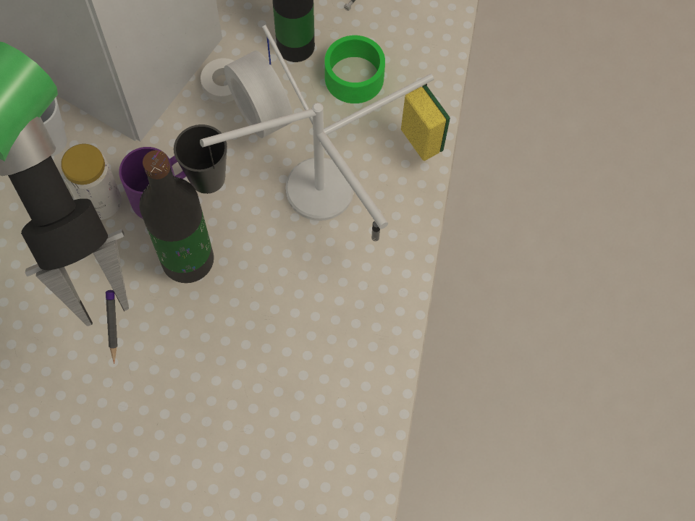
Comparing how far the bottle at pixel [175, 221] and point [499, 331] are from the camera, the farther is point [499, 331].
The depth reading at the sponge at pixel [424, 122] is 4.8 ft.
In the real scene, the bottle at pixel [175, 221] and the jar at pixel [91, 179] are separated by 0.6 ft, point to point.
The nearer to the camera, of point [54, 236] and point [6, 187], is point [54, 236].
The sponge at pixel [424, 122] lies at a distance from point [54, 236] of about 1.8 ft.
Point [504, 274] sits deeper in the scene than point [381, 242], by 2.8 ft.
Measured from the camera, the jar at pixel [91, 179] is 4.8 ft away.
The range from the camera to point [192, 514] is 4.6 ft.
